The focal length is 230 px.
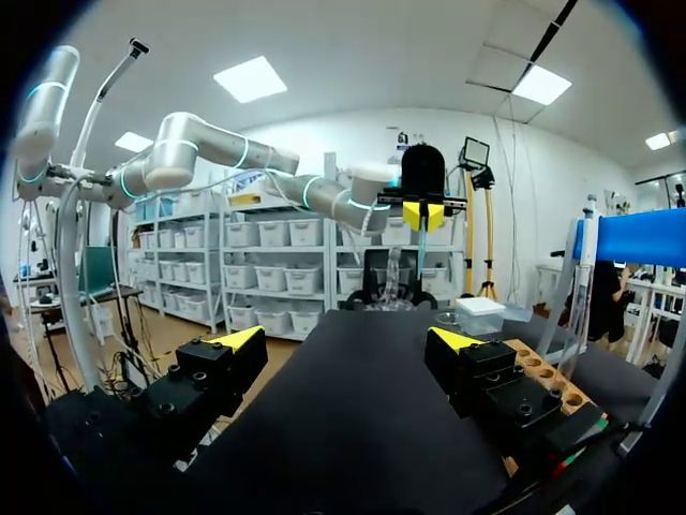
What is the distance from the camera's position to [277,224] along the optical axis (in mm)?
1988

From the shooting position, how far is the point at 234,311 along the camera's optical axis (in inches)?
81.40

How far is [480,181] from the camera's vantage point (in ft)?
5.936

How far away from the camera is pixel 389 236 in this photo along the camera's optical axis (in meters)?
1.850

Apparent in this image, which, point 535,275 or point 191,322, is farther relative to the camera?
point 191,322

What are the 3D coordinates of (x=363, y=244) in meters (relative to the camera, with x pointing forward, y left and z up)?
(1.904, -0.139, 0.055)

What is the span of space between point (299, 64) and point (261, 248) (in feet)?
5.905

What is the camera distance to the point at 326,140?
7.983 feet

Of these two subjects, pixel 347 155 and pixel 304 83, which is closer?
pixel 304 83

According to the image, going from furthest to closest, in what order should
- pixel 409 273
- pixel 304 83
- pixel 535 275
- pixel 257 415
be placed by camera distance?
1. pixel 535 275
2. pixel 304 83
3. pixel 409 273
4. pixel 257 415

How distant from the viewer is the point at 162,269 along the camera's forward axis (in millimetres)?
2312

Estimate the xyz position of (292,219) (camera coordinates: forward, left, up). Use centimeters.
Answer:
(241.6, 60.5, 34.2)

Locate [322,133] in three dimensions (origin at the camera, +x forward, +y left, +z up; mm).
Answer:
(2443, 302, 1397)

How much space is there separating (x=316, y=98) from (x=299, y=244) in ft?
5.488

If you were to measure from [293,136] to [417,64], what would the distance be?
1689 mm

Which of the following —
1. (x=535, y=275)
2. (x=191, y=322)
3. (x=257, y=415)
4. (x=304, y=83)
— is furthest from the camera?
(x=191, y=322)

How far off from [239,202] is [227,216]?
53.0 centimetres

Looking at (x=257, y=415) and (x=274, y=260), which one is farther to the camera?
(x=274, y=260)

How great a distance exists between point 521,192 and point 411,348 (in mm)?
2716

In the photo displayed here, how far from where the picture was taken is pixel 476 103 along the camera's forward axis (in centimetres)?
192.8

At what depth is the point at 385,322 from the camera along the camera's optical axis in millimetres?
623

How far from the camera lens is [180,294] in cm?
230.3

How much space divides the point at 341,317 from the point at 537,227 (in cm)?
276.1
